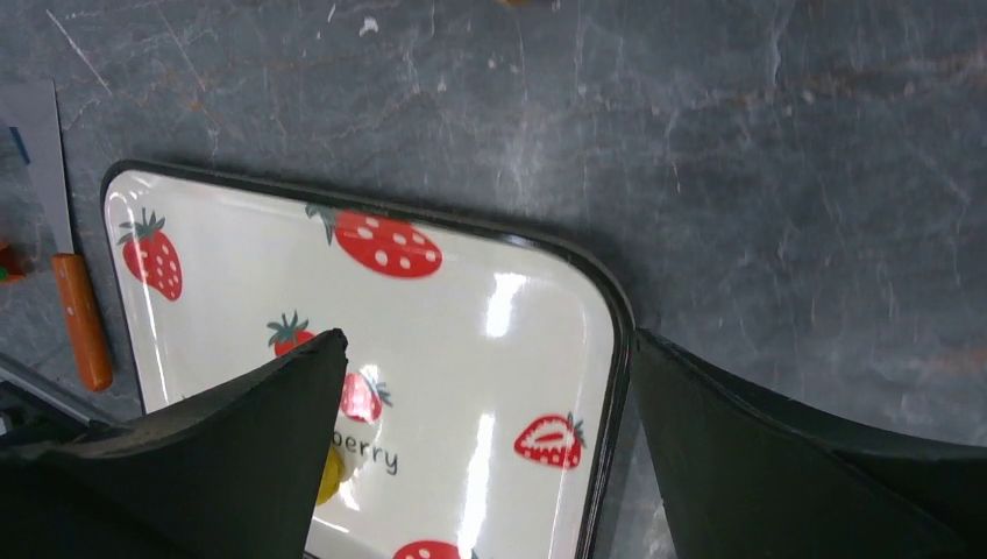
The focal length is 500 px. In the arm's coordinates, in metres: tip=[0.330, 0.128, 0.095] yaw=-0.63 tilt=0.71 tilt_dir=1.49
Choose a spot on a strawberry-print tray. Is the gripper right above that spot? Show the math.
Strawberry-print tray: pixel (481, 317)
Spot straight below the gripper: (561, 274)
Gap right in the image ≈ -0.043 m
Gap up in the image ≈ -0.030 m
Image right, in the arm's axes = (cos(yaw), sin(yaw)) = (cos(-0.63), sin(-0.63)) = (0.808, -0.589)
Image up, in the arm's axes = (-sin(yaw), cos(yaw)) = (0.589, 0.808)
Move = gap right × image right + gap up × image up = -0.043 × (0.808, -0.589) + (-0.030) × (0.589, 0.808) = (-0.052, 0.001) m
New position = tip + move = (0.330, 0.128) + (-0.052, 0.001) = (0.278, 0.129) m
Length of the move = √((-0.052)² + 0.001²) = 0.052 m
Lined up (within 0.02 m)? 0.052 ≥ 0.02, so no
